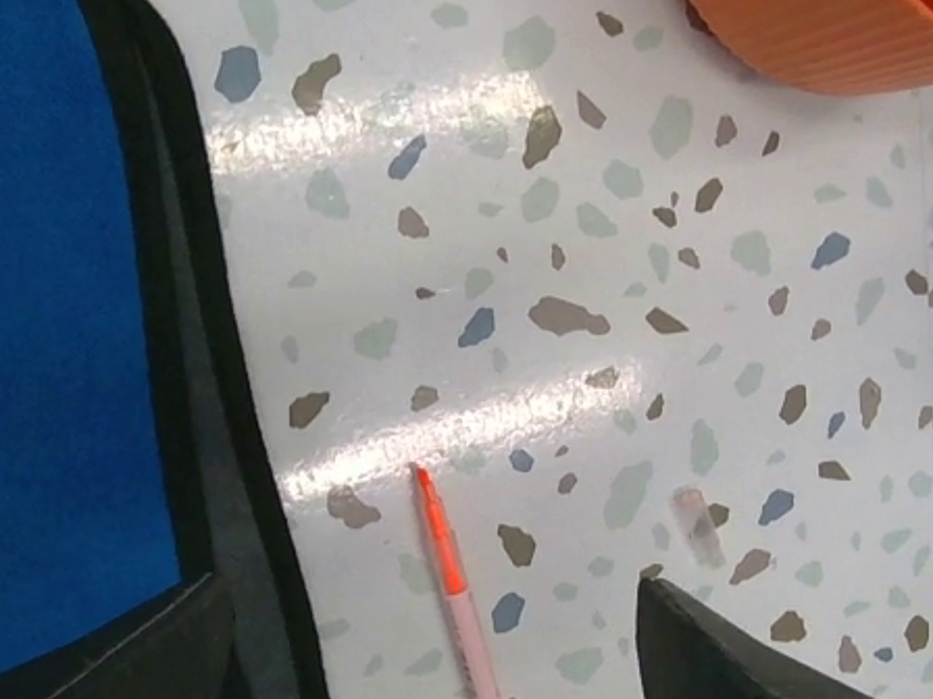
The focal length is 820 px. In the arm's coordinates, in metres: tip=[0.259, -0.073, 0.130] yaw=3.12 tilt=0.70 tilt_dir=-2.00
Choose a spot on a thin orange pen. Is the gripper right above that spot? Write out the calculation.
Thin orange pen: at (477, 670)
Spot straight below the gripper: (323, 455)
Offset right in the image ≈ 0.052 m
Offset up in the image ≈ -0.080 m
Image right, in the arm's axes = (cos(yaw), sin(yaw)) = (cos(3.12), sin(3.12)) = (-1.000, 0.022)
Image up, in the arm's axes = (-sin(yaw), cos(yaw)) = (-0.022, -1.000)
Move = offset right · image right + offset up · image up = 0.052 · (-1.000, 0.022) + (-0.080) · (-0.022, -1.000) = (-0.050, 0.081) m
Target = tip + move = (0.259, -0.073) + (-0.050, 0.081) = (0.209, 0.008) m
Length of the move = √((-0.050)² + 0.081²) = 0.095 m
Lined up (within 0.02 m)? 0.095 ≥ 0.02, so no
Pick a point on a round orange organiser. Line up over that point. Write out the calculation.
Round orange organiser: at (821, 19)
Spot straight below the gripper: (323, 455)
Offset right in the image ≈ 0.129 m
Offset up in the image ≈ 0.127 m
Image right, in the arm's axes = (cos(yaw), sin(yaw)) = (cos(3.12), sin(3.12)) = (-1.000, 0.022)
Image up, in the arm's axes = (-sin(yaw), cos(yaw)) = (-0.022, -1.000)
Move = offset right · image right + offset up · image up = 0.129 · (-1.000, 0.022) + 0.127 · (-0.022, -1.000) = (-0.132, -0.124) m
Target = tip + move = (0.259, -0.073) + (-0.132, -0.124) = (0.127, -0.197) m
Length of the move = √((-0.132)² + (-0.124)²) = 0.181 m
Already lined up (within 0.02 m)? 0.181 ≥ 0.02, so no
